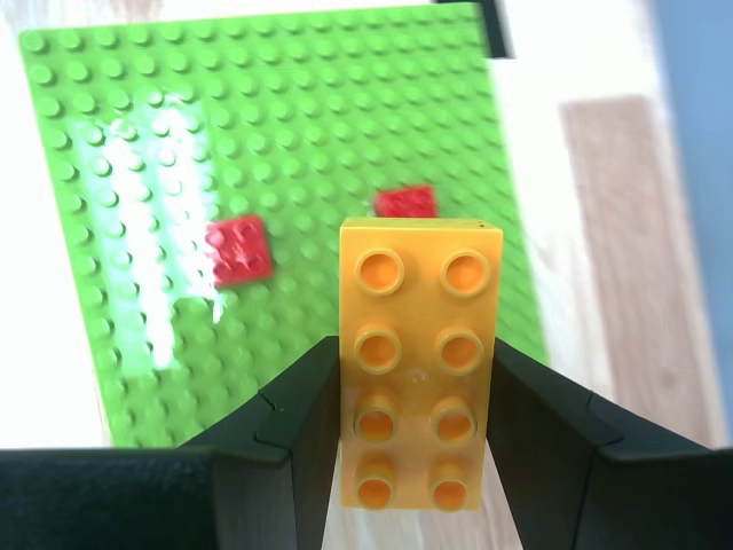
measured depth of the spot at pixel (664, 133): 32.1 cm
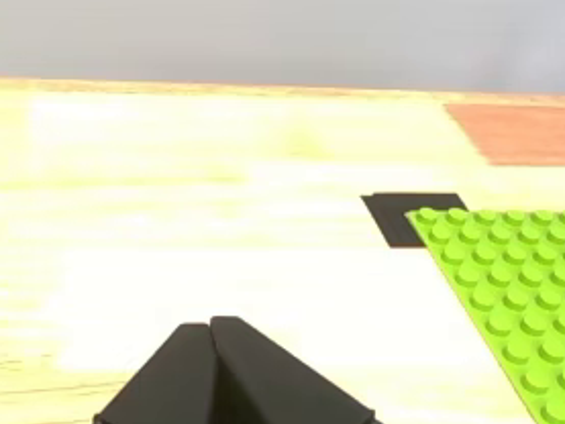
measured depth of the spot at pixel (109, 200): 39.1 cm
